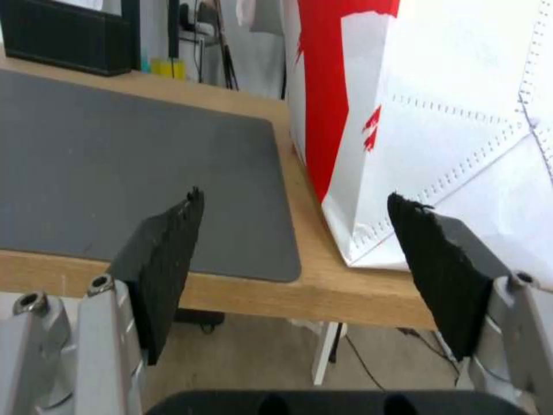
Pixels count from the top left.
The point at (359,336) is more remote from the camera than the point at (348,99) by 105.3 cm.
The point at (253,45) is more remote from the camera than the point at (427,38) by 245.0 cm.
The point at (210,159) is more remote from the camera than the point at (469,157) by 14.1 cm.
Along the camera's viewing axis, the point at (388,288) is 19.9 cm out.
The Euclidean distance from the point at (359,336) to the point at (253,45) measures 216.9 cm.
